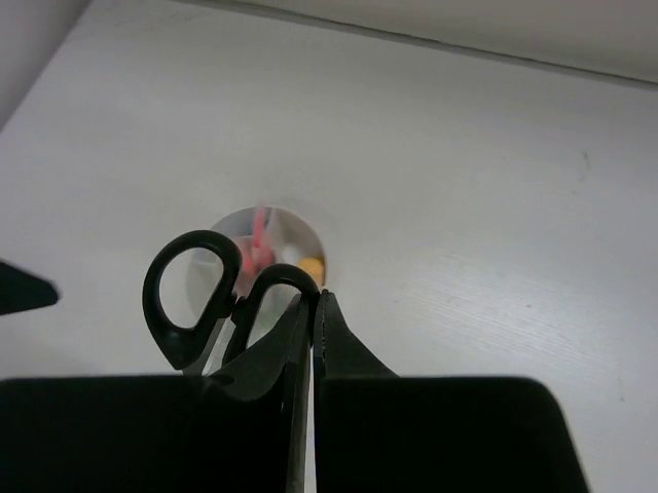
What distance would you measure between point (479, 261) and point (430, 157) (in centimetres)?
14.9

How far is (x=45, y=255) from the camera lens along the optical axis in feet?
1.81

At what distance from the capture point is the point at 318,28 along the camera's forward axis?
0.62m

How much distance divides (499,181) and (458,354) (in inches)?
8.64

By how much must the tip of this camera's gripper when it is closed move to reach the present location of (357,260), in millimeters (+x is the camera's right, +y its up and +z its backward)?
(37, 6, -342)

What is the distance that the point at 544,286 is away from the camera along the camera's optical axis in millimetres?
454

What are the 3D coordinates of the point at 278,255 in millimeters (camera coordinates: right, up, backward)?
(-51, -6, -393)

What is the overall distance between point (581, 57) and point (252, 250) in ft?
1.62

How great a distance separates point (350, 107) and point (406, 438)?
0.58m

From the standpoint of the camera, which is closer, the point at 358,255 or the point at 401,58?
the point at 358,255

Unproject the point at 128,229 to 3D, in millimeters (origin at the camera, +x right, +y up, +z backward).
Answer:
(-274, 27, -546)

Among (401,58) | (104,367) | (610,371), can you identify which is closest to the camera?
(610,371)

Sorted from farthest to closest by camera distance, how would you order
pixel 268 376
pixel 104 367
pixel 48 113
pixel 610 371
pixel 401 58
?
pixel 48 113
pixel 401 58
pixel 104 367
pixel 610 371
pixel 268 376

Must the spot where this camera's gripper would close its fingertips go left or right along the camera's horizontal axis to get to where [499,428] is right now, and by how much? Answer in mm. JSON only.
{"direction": "right", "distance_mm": 18}

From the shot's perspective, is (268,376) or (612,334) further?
(612,334)

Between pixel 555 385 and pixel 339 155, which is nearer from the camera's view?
pixel 555 385

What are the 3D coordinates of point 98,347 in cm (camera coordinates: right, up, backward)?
(-28.7, -12.1, -49.7)

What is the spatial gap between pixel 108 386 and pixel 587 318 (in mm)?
505

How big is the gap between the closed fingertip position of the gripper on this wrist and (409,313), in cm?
33.2

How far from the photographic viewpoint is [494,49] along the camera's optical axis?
56.6 cm

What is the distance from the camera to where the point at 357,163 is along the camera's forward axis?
21.04 inches

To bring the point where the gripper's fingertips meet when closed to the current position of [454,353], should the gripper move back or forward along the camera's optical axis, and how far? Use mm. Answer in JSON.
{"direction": "forward", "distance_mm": 293}

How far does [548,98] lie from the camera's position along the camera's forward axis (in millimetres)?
531

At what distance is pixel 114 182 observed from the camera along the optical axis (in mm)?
574

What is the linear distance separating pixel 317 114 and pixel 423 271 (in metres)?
0.27

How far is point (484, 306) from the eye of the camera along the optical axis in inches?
17.88

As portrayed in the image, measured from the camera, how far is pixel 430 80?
0.56 meters
